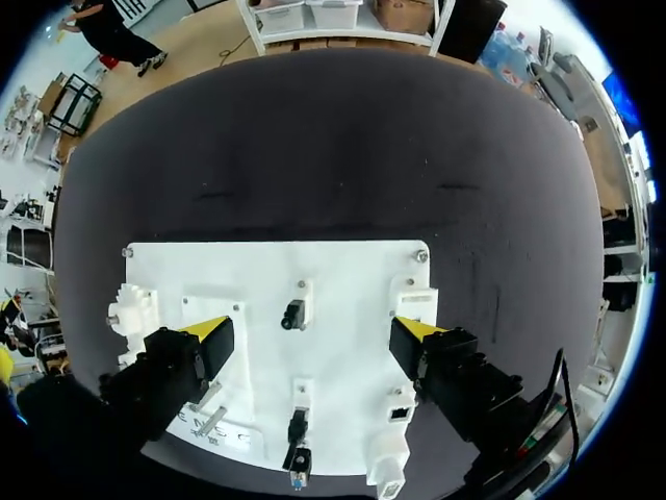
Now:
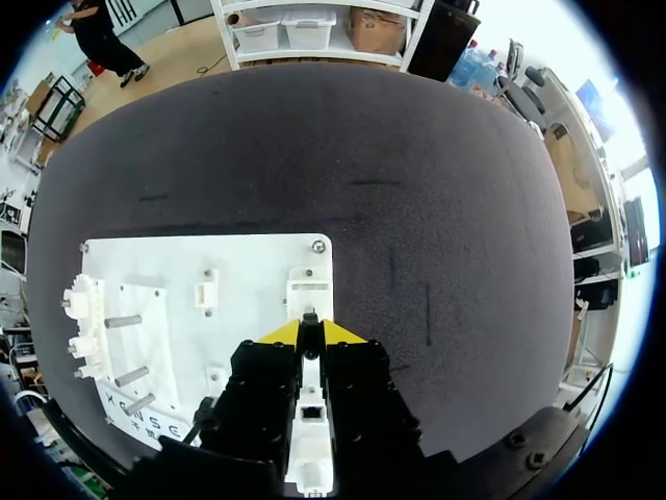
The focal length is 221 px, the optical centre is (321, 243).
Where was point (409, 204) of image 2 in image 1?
[487, 210]
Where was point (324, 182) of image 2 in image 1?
[415, 186]
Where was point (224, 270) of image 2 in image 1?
[319, 280]
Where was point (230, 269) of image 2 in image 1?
[325, 279]
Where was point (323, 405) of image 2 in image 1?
[412, 404]
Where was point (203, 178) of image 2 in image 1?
[278, 176]
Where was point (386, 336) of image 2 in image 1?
hidden
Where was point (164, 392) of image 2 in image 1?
[240, 404]
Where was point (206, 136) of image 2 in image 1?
[273, 127]
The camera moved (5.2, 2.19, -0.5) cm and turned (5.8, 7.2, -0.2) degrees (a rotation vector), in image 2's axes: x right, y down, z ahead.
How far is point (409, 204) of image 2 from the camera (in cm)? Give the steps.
In image 1: (487, 210)
Lens distortion: too large to triangulate
Depth by eye ≈ 18.0 cm
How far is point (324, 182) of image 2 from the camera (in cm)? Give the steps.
In image 1: (415, 186)
Lens distortion: too large to triangulate
Depth by eye ≈ 17.9 cm
